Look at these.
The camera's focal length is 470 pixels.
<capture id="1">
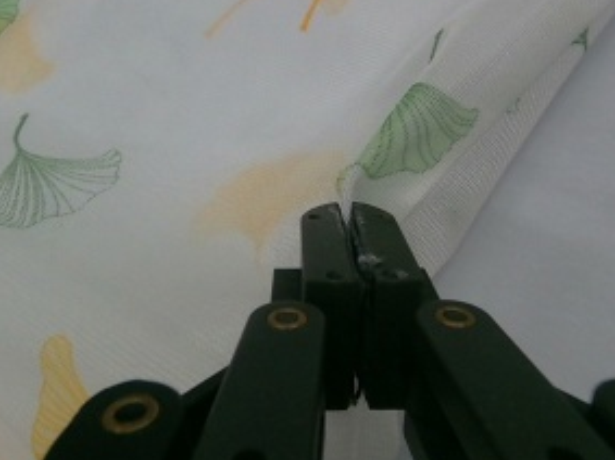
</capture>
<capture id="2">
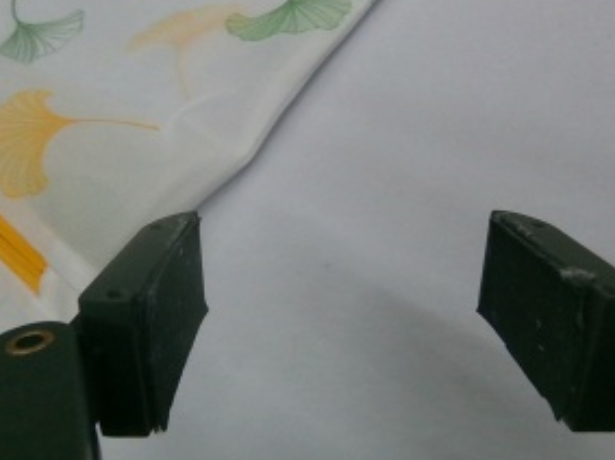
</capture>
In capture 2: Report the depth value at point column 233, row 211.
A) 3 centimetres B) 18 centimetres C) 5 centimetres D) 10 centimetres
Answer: B) 18 centimetres
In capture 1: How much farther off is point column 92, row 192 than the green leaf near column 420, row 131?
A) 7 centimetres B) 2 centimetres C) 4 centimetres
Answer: C) 4 centimetres
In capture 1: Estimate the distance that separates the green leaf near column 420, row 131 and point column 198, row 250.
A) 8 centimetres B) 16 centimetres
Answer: A) 8 centimetres
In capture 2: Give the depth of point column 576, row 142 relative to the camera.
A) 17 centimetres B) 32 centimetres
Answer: A) 17 centimetres
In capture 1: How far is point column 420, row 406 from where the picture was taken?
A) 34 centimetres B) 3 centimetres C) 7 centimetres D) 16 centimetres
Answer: C) 7 centimetres
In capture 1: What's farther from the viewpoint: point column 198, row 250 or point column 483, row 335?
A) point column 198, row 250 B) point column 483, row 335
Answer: A) point column 198, row 250
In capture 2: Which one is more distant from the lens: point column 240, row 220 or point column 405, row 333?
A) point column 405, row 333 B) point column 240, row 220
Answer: B) point column 240, row 220
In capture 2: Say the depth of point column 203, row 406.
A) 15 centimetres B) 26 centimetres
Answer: A) 15 centimetres
